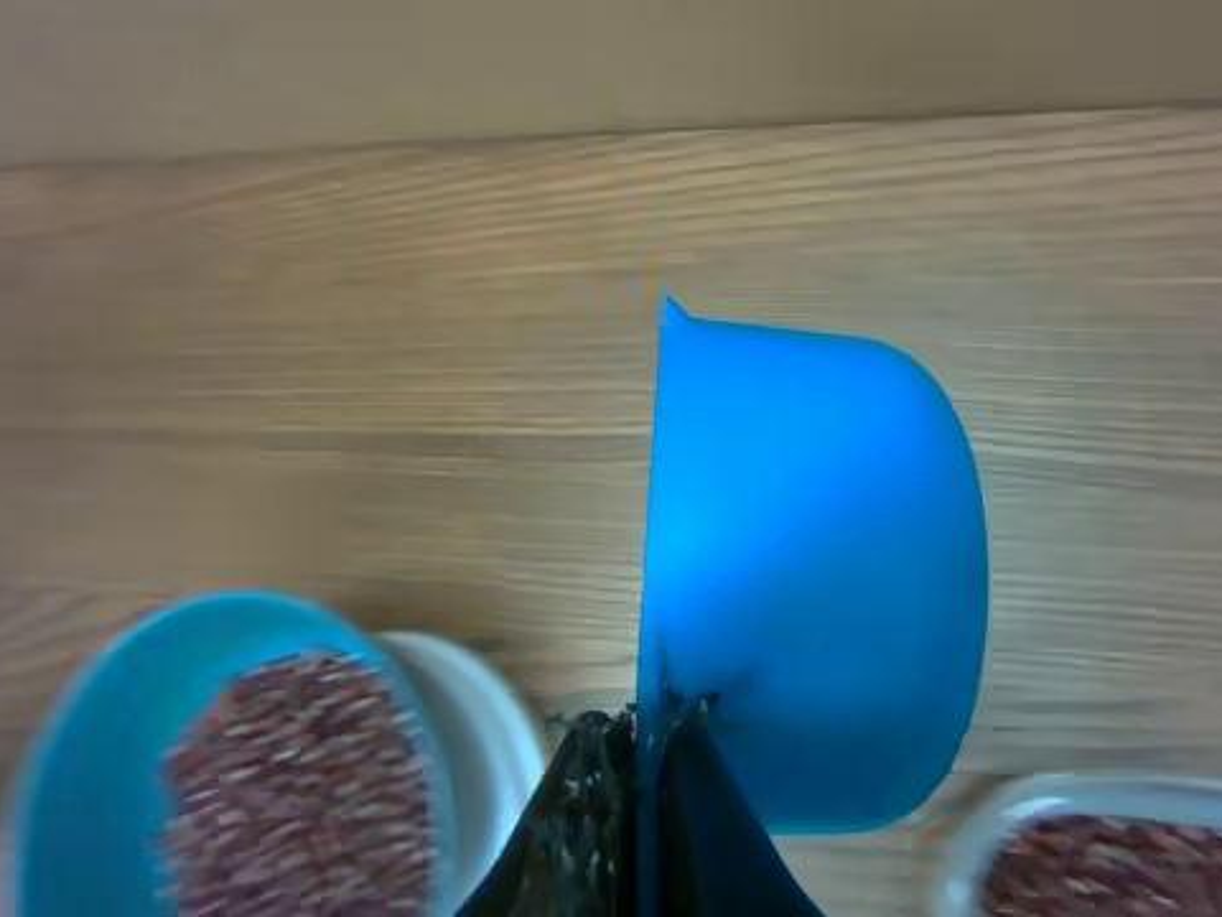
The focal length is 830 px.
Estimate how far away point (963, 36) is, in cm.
33.8
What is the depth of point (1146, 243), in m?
0.347
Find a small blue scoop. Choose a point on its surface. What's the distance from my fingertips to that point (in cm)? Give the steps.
Where the fingertips would meet: at (659, 758), depth ≈ 9.5 cm
Small blue scoop: at (815, 556), depth ≈ 10.2 cm
Forward = object depth - fingertip depth = 10.2 - 9.5 = 0.7 cm
Right of the fingertips ≈ 1.9 cm
Down from the fingertips ≈ -2.2 cm
Distance = √(forward² + right² + down²) = √(0.7² + 1.9² + (-2.2)²) = 3.0 cm
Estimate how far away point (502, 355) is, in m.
0.403
